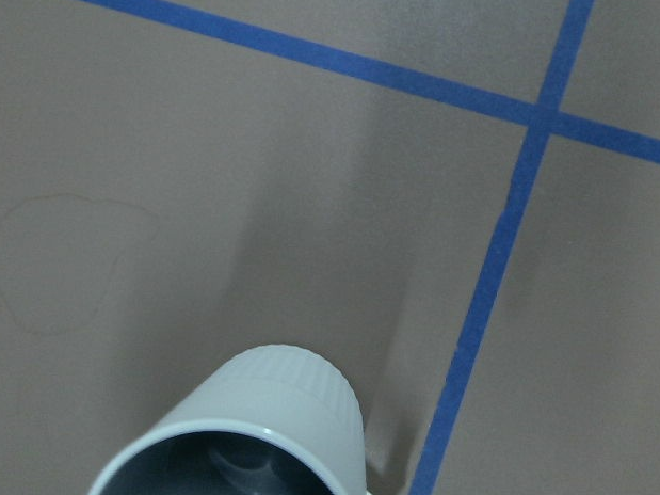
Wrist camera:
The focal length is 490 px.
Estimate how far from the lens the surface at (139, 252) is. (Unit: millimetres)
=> Around 231 millimetres.
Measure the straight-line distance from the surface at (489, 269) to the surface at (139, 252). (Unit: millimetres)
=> Around 161 millimetres.
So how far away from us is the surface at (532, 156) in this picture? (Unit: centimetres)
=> Around 21.6 centimetres.
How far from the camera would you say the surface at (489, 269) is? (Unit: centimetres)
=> Around 22.0 centimetres.
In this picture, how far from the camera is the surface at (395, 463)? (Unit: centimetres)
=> Around 22.8 centimetres.
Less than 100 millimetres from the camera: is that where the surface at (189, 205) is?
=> No.
